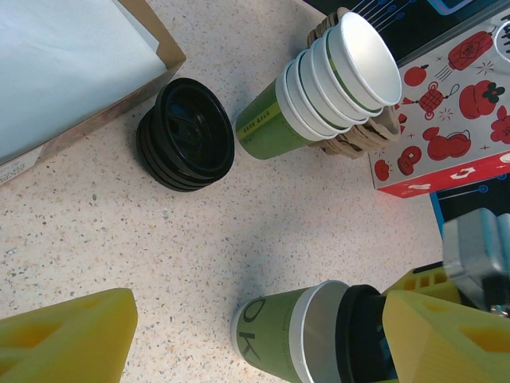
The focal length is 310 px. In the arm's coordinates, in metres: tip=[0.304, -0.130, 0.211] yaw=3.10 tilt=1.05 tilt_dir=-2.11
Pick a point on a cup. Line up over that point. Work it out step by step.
Cup: at (282, 333)
Where the gripper would land: (93, 312)
Gap right in the picture ≈ 0.123 m
Gap up in the picture ≈ -0.013 m
Picture right, in the arm's axes = (cos(yaw), sin(yaw)) = (cos(3.10), sin(3.10)) = (-0.999, 0.042)
Picture up, in the arm's axes = (-sin(yaw), cos(yaw)) = (-0.042, -0.999)
Move = gap right × picture right + gap up × picture up = 0.123 × (-0.999, 0.042) + (-0.013) × (-0.042, -0.999) = (-0.122, 0.018) m
New position = tip + move = (0.304, -0.130) + (-0.122, 0.018) = (0.182, -0.112) m
Distance to move = √((-0.122)² + 0.018²) = 0.123 m
Lined up before moving (within 0.02 m)? 0.123 ≥ 0.02, so no
